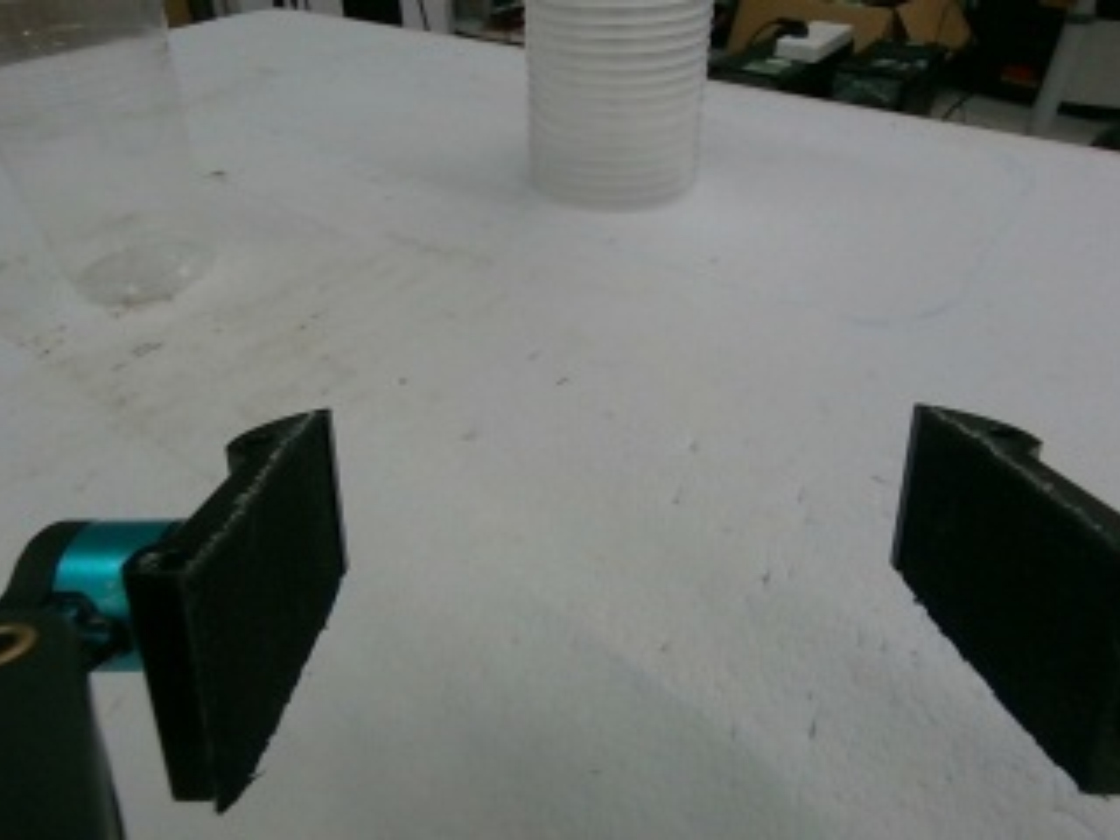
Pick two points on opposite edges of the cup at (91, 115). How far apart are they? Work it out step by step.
True size: about 5.6 cm
Opposite edges: (4, 168), (169, 69)
Size in the image = sqrt((169 - 4)^2 + (168 - 69)^2) = 192 px
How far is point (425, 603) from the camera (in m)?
0.15
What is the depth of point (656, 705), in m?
0.14
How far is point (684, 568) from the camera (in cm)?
15.8
